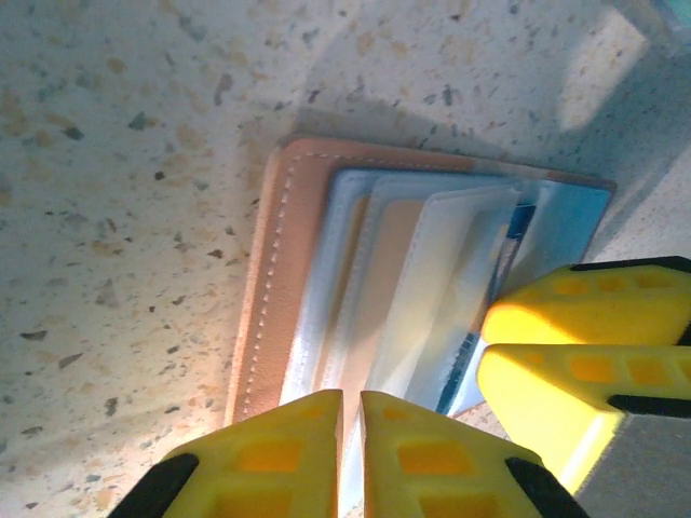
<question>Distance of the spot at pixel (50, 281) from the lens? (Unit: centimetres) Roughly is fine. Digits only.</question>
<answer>6</answer>
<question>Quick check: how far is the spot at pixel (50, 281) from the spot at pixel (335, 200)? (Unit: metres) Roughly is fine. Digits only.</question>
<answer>0.05</answer>
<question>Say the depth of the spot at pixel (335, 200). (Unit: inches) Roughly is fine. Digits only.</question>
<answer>3</answer>
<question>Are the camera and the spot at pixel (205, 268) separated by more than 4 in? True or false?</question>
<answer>false</answer>
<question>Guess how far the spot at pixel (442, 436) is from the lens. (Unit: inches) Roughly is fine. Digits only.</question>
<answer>3</answer>
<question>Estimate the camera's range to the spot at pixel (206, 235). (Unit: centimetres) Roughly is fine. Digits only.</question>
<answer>8</answer>
